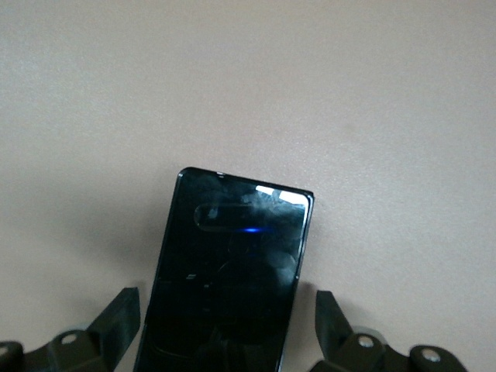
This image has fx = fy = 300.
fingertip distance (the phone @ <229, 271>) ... 2.5 centimetres
